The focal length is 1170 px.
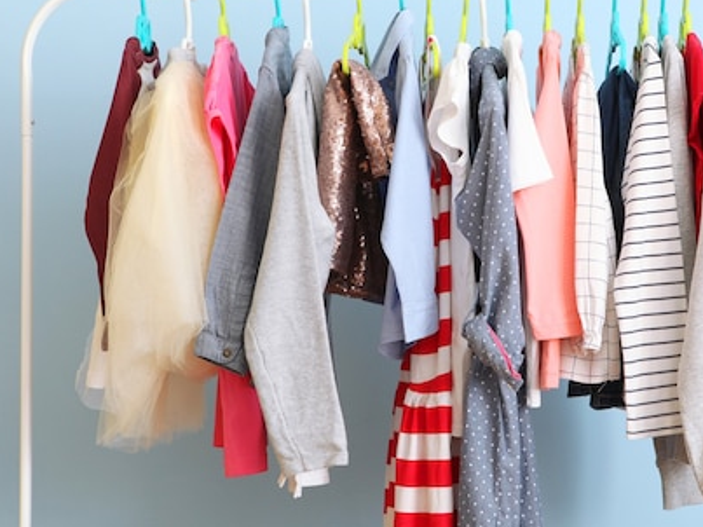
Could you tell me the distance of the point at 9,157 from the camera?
2558mm

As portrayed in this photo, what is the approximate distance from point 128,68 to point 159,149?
0.20 metres

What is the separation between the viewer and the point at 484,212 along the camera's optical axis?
1.80 metres

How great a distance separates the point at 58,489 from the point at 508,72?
1.34 m

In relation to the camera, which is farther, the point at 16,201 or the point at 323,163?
the point at 16,201

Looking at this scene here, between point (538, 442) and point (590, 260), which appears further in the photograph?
point (538, 442)

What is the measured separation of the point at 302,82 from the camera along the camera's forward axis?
1836 millimetres

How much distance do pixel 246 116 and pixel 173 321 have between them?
395 mm

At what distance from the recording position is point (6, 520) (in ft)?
8.32

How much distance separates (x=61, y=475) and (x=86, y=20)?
0.97 metres

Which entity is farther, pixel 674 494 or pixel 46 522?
pixel 46 522

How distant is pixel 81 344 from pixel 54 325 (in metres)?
0.07

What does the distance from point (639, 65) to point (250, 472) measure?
0.92 meters

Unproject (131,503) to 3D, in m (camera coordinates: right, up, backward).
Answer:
(-0.47, -0.51, -2.53)

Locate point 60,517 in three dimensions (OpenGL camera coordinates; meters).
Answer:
(-0.62, -0.54, -2.53)

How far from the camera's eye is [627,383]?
180 cm

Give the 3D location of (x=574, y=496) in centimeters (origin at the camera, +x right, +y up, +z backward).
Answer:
(48, -51, -252)

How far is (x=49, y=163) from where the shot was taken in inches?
100.0

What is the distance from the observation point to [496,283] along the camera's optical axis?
1776 millimetres

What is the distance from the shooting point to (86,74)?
2.54 meters

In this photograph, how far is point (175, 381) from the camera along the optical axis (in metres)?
1.94
